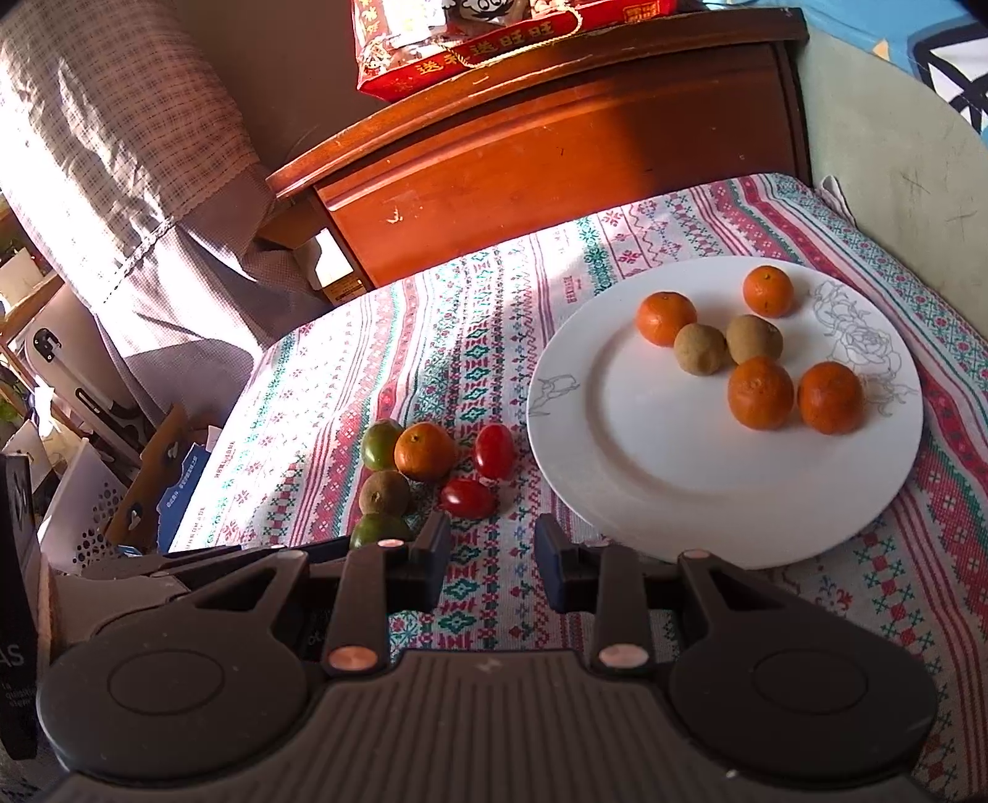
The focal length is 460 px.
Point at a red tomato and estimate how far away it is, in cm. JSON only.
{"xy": [495, 444], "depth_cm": 22.9}
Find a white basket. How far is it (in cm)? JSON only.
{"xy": [97, 495], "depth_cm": 53.7}
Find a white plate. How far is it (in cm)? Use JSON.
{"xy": [640, 444], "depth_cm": 20.6}
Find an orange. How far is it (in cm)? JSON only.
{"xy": [759, 386], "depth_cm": 16.9}
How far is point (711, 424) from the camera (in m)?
0.195
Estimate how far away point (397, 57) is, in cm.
43.4
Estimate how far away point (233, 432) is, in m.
0.388
